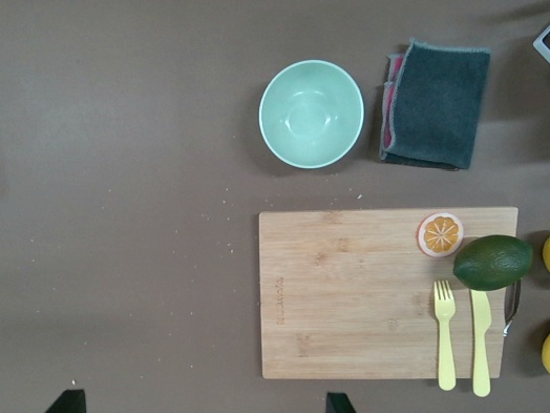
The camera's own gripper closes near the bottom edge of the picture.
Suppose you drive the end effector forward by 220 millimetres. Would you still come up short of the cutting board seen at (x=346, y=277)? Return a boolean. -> true
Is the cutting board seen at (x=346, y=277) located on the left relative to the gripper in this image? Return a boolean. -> false
